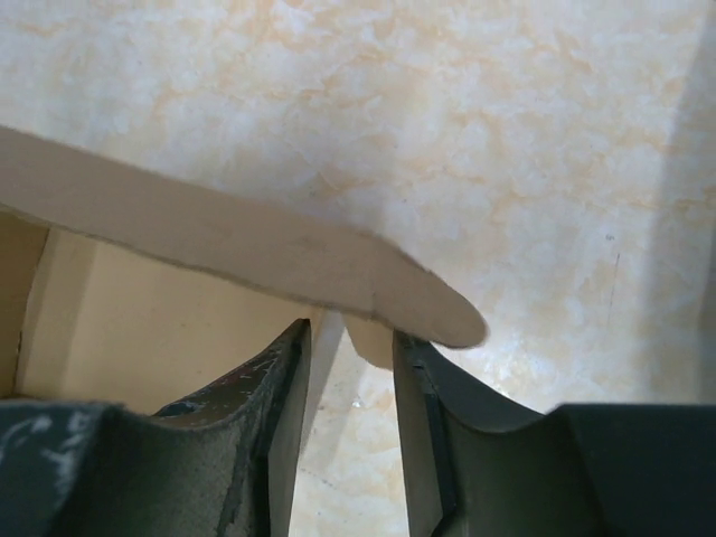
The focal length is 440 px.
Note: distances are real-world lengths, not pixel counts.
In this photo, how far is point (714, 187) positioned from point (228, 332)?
1.453 feet

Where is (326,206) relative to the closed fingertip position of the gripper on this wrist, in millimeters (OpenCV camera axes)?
(-26, -82, 266)

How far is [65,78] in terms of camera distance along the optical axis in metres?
0.457

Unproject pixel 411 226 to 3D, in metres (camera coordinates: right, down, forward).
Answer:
(0.049, -0.042, 0.403)

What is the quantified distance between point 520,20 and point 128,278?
0.432m

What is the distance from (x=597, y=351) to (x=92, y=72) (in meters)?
0.566

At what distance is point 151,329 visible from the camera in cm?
40.9

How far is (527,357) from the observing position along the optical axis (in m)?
0.386

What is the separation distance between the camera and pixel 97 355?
411mm

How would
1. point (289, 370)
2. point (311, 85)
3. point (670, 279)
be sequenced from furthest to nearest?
point (311, 85), point (670, 279), point (289, 370)

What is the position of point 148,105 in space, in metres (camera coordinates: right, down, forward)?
(-0.214, -0.170, 0.443)

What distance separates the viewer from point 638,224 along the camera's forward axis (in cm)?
37.6

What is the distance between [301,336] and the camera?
0.431ft

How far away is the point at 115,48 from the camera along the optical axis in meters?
0.450

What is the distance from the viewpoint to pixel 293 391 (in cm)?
11.4

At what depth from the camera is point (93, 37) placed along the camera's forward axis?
1.489 ft

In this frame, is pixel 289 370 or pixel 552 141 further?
pixel 552 141

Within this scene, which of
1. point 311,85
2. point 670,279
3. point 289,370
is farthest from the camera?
point 311,85

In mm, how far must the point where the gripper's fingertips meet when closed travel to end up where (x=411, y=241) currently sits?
264

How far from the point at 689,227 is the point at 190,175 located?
459 mm

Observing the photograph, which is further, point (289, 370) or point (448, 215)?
point (448, 215)

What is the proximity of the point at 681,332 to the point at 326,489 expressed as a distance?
13.54 inches

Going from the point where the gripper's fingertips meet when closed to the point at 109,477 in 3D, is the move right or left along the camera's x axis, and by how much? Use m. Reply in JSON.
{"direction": "left", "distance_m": 0.016}

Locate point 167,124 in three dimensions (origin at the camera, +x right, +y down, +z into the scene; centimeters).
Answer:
(-19.3, -14.9, 44.0)

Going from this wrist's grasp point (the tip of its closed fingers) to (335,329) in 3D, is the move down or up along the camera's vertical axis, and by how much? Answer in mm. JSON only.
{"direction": "down", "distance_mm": 33}

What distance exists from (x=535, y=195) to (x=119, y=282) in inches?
15.35

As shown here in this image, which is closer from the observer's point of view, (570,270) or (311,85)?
(570,270)
